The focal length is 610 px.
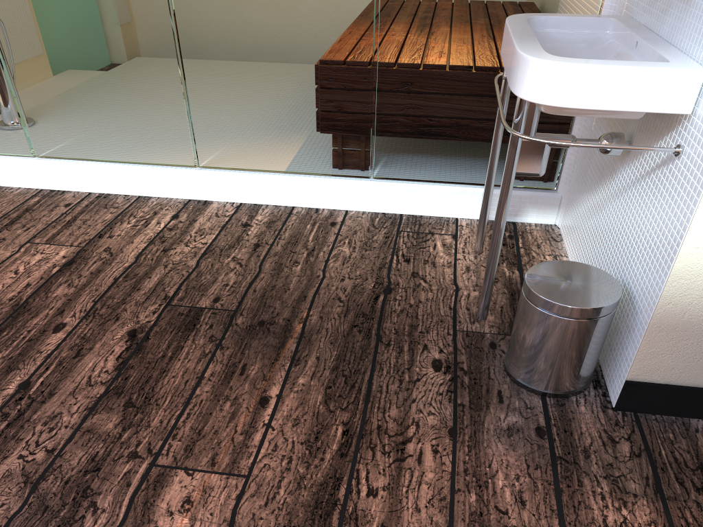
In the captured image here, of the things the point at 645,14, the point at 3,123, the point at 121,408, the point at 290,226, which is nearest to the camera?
the point at 121,408

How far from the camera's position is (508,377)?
156 cm

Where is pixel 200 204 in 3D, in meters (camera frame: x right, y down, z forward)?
(-0.60, -0.33, 2.42)

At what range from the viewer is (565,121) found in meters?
2.08

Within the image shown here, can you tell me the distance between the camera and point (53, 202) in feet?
7.94

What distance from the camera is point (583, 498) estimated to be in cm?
125

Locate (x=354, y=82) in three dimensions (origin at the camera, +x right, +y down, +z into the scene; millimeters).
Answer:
(11, -715, 2111)

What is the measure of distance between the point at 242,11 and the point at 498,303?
128cm

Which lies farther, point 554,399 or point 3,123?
point 3,123

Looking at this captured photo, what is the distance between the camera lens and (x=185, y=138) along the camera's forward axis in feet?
7.64

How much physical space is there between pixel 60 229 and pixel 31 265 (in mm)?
258

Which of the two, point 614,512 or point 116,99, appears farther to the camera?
point 116,99

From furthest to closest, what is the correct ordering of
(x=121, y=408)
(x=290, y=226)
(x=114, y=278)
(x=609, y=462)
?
(x=290, y=226) → (x=114, y=278) → (x=121, y=408) → (x=609, y=462)

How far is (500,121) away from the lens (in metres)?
1.76

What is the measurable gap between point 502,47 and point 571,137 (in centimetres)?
30

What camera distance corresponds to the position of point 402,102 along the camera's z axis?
2.13 meters

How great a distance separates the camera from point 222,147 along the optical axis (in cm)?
233

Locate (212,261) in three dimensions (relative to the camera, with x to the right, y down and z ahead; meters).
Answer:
(-0.47, -0.09, 2.04)

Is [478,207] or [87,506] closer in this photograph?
[87,506]

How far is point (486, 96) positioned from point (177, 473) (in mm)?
1547

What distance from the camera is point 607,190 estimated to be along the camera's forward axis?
1.70m

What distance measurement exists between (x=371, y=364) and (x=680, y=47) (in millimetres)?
1008

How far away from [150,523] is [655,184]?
1.28m
